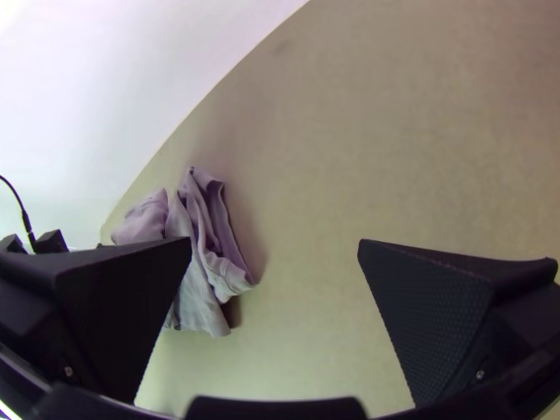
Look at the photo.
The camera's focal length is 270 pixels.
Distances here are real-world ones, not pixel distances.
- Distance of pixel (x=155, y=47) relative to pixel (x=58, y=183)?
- My estimate is 47.9 centimetres.
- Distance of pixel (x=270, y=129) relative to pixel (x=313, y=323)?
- My estimate is 20.5 centimetres.
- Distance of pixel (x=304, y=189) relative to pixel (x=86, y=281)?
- My estimate is 21.5 centimetres.
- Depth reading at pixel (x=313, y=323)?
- 23.5 centimetres from the camera.
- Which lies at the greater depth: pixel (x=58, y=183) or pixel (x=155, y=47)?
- Pixel (x=58, y=183) is further away.
